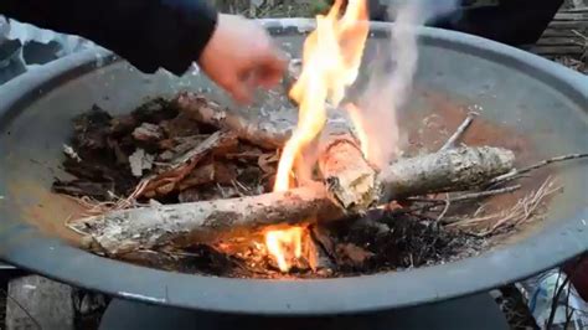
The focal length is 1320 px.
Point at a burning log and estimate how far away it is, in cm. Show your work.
Location: (284, 202)
Edges: (91, 240), (511, 161)
Span in pixels = sqrt((511 - 91)^2 + (240 - 161)^2) = 427 px
True span: about 50.0 cm
Depth = focal length * true span / span in pixels = 1320 * 50.0 / 427 = 154.6 cm
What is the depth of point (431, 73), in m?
1.919
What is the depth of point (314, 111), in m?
1.714
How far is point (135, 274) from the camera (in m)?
1.358
